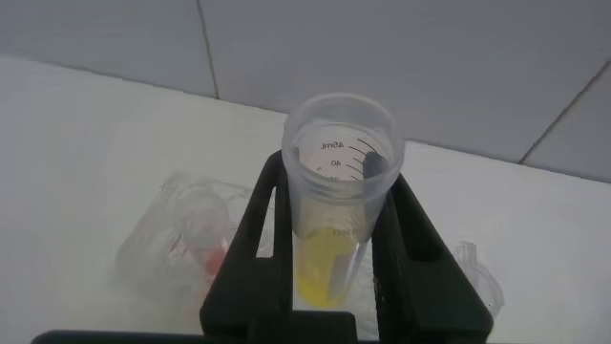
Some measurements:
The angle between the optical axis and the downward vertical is 40°.
